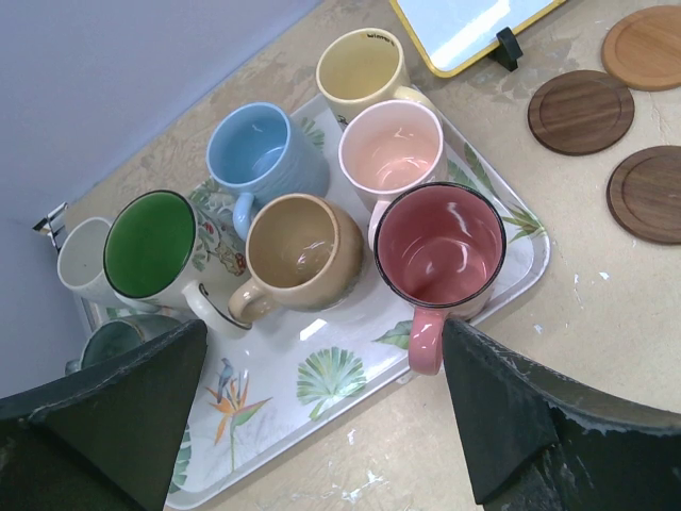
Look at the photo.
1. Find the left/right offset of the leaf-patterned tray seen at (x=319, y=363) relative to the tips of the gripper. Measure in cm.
left 1.6 centimeters
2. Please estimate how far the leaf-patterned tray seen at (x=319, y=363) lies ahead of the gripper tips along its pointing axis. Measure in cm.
11.4 centimeters
